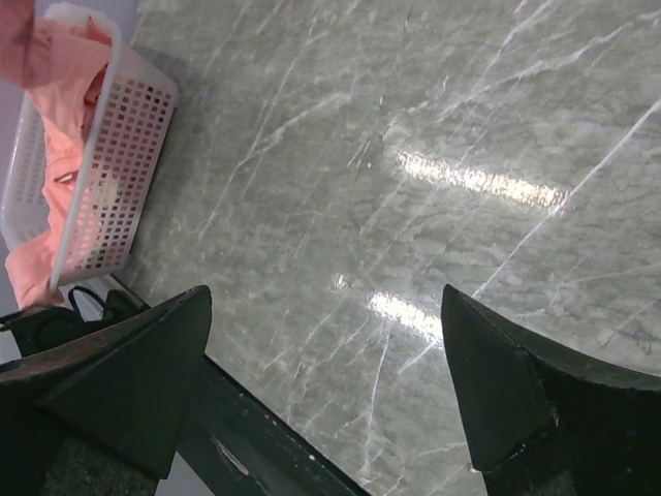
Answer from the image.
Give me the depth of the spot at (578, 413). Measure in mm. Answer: 63mm
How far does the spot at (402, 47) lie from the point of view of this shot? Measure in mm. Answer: 340mm
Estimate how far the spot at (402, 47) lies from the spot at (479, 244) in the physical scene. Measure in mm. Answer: 180mm
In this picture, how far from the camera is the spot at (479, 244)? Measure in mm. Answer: 291mm
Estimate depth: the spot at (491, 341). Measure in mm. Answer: 99mm
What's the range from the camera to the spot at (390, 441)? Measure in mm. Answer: 321mm
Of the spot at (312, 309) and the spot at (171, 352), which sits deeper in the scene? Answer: The spot at (312, 309)
